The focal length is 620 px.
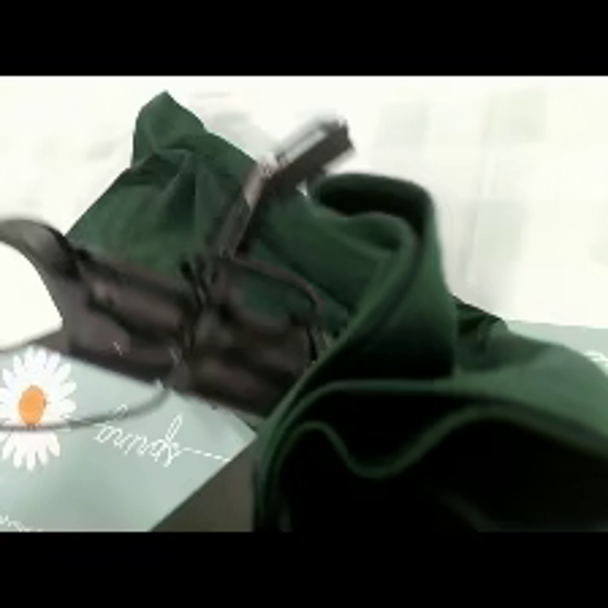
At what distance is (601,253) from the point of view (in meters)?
0.38

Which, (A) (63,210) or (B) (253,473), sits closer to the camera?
(B) (253,473)

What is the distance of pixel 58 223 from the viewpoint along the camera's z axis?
64.7cm

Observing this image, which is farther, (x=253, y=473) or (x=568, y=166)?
(x=568, y=166)

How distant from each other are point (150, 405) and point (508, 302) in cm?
30.8

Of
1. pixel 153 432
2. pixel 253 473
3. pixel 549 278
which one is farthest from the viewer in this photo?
pixel 153 432

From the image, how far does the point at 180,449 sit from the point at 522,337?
11.16 inches

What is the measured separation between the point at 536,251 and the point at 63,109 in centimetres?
51.2

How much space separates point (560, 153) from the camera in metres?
0.41

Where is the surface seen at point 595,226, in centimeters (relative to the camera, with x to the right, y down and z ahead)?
(20.6, -6.9, 38.7)

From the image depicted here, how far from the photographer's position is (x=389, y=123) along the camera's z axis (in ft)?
1.56

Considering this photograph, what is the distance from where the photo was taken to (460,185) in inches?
17.21

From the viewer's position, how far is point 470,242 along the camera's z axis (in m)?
0.42

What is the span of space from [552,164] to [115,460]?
419 millimetres

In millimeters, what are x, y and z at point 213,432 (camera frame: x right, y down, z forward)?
(-42, 78, 509)

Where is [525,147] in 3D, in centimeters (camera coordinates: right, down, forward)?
(17.6, -12.8, 42.0)

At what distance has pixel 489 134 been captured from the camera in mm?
434

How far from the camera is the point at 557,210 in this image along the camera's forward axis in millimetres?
401

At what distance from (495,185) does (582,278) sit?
87 mm

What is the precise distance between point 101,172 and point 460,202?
1.193 ft

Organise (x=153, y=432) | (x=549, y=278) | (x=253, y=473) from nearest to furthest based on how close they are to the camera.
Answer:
(x=253, y=473)
(x=549, y=278)
(x=153, y=432)

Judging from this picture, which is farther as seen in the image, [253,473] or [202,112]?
[202,112]

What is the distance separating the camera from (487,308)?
411 millimetres
